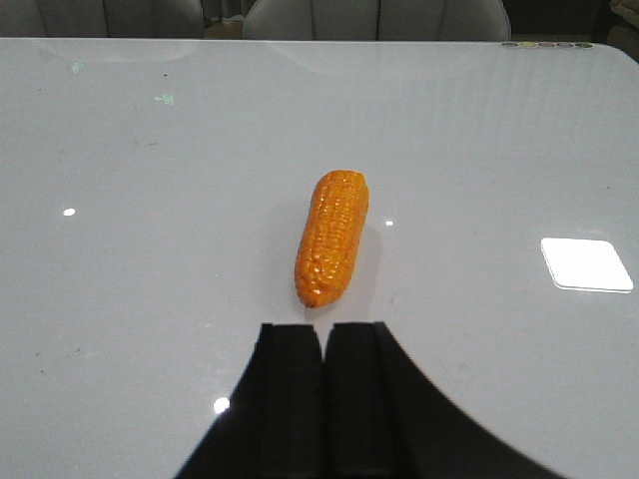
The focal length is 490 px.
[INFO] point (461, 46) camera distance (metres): 0.795
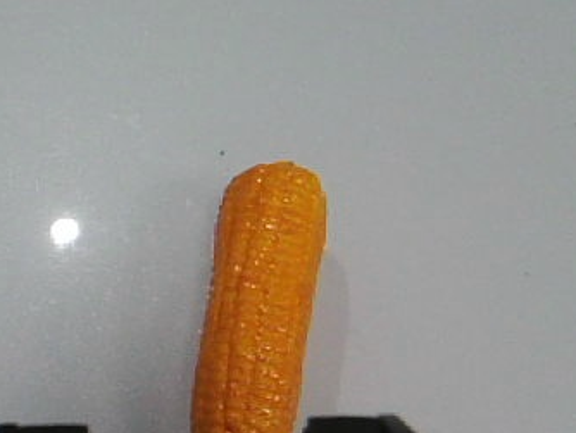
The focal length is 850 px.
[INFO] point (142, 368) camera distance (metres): 0.340
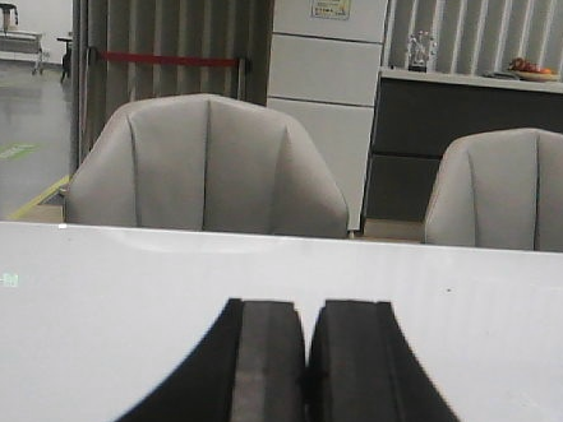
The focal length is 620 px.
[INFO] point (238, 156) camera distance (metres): 1.198
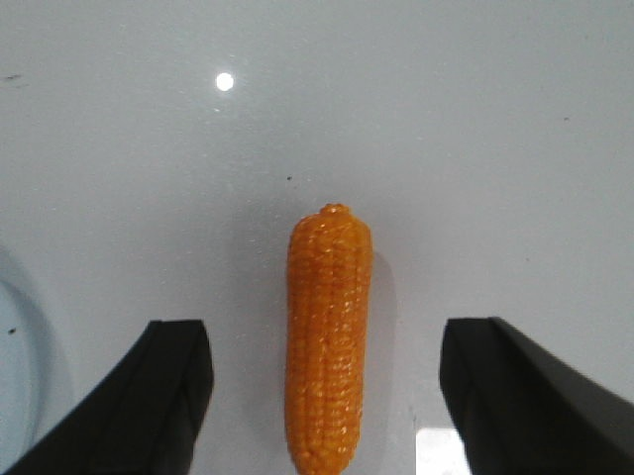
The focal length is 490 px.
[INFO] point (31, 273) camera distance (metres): 0.297
